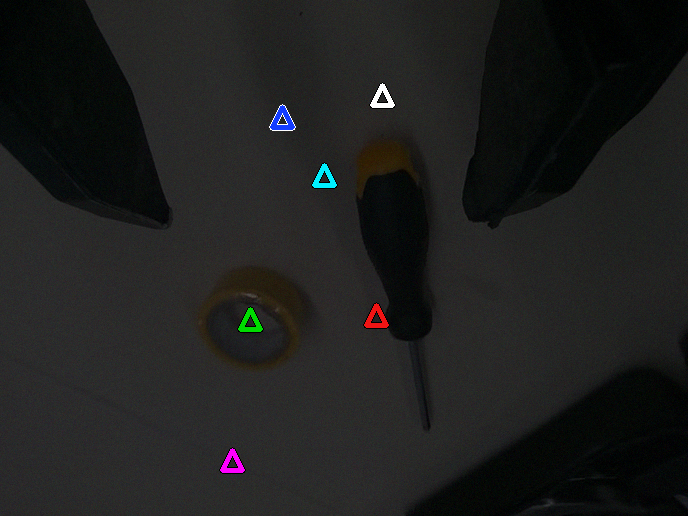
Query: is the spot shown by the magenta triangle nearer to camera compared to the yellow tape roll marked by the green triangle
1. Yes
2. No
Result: 2. No
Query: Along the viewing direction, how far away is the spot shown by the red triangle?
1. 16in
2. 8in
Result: 2. 8in
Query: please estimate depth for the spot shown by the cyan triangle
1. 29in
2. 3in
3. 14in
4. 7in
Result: 4. 7in
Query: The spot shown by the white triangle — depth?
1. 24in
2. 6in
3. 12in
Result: 2. 6in
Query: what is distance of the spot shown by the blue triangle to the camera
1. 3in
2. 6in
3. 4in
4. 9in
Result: 2. 6in
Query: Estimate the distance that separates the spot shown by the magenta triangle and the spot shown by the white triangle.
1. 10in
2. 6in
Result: 1. 10in
